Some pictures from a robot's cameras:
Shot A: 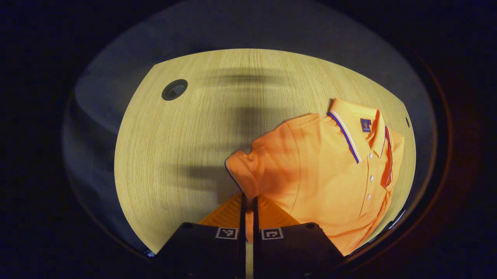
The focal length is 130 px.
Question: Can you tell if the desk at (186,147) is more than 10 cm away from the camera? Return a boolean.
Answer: True

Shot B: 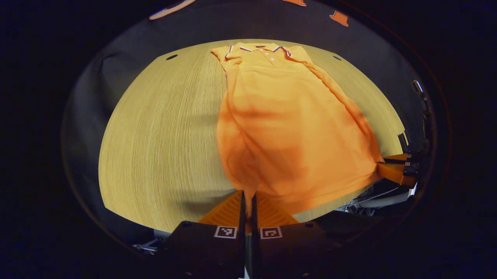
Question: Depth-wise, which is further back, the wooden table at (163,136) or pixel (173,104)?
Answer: Pixel (173,104)

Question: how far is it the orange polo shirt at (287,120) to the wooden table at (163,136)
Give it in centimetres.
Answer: About 20 cm

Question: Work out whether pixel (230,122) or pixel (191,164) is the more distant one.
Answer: Pixel (230,122)

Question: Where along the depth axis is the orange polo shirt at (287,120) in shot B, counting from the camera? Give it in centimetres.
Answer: About 18 cm

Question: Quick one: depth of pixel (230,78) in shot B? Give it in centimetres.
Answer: About 23 cm

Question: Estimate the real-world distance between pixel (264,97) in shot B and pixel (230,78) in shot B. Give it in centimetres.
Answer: About 9 cm

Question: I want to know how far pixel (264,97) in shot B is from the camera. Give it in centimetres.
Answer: About 20 cm

